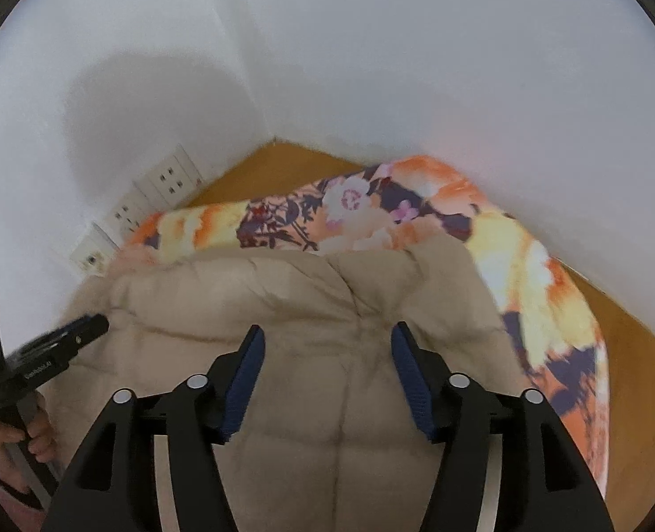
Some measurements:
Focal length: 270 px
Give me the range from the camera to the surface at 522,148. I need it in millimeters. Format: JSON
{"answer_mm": 145}
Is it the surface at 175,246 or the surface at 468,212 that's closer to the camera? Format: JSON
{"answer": "surface at 468,212"}
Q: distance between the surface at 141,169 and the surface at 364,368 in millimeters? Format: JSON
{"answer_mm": 400}
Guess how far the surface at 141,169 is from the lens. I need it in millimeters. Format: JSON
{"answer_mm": 313}
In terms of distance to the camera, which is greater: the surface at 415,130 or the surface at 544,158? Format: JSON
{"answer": "surface at 415,130"}
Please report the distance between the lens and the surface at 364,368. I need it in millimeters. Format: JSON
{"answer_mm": 123}
